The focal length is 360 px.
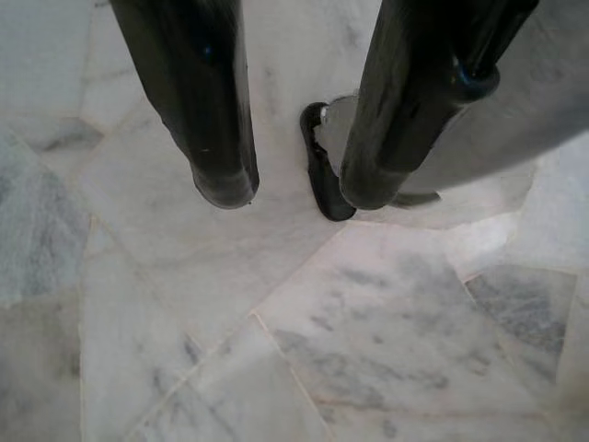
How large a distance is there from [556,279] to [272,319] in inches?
18.82

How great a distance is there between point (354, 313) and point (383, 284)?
0.221 feet

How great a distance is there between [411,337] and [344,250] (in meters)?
0.18

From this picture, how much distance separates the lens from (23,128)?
59.8 centimetres

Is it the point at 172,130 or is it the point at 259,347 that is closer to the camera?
the point at 172,130

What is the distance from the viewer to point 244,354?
59.6cm

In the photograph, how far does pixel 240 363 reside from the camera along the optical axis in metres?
0.59

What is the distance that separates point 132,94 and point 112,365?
1.458ft

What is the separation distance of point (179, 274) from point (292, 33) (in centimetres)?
43.7

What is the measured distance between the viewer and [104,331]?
0.59m

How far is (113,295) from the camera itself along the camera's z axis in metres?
0.59

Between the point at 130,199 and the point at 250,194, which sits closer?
the point at 250,194

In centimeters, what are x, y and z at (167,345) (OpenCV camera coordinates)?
(-21.1, 20.6, 59.4)

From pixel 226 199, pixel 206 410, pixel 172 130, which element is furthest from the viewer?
pixel 206 410

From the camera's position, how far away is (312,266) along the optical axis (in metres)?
0.60

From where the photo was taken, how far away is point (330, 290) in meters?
0.60

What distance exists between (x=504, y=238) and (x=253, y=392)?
19.22 inches

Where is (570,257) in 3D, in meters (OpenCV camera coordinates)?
(0.459, 0.064, 0.609)

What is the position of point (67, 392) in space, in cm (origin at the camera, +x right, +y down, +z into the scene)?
(-37.1, 28.1, 58.9)

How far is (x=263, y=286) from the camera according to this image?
1.966 feet

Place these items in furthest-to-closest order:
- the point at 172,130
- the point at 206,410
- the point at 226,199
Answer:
the point at 206,410, the point at 226,199, the point at 172,130

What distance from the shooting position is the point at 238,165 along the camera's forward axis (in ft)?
0.25

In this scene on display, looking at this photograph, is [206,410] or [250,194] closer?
[250,194]
